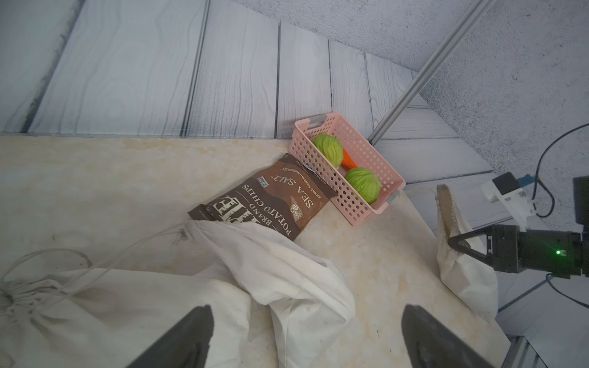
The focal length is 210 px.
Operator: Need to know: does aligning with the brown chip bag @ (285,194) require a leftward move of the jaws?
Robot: Yes.
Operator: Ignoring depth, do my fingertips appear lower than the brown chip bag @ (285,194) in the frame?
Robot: Yes.
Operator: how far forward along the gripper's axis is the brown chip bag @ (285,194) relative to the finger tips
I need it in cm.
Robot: 31.0 centimeters.
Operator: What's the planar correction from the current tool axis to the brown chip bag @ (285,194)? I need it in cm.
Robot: Left by 3.2 centimeters, down by 10.1 centimeters.
